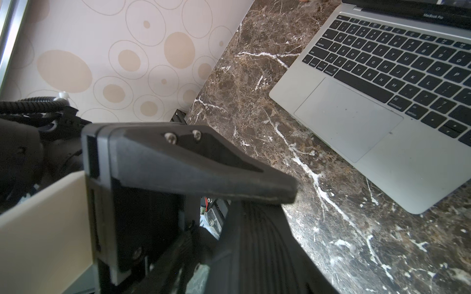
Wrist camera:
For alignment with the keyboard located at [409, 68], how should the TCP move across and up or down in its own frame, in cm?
right 24.9, up 7.5

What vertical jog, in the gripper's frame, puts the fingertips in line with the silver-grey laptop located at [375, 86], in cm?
up 5.1

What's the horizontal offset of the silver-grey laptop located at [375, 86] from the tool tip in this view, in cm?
right 21.7

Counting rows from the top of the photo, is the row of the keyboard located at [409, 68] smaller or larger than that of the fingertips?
smaller

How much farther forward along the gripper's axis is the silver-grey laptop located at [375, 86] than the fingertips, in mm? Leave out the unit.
207

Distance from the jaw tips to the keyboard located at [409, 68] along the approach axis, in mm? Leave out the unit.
197

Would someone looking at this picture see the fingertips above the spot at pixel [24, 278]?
yes

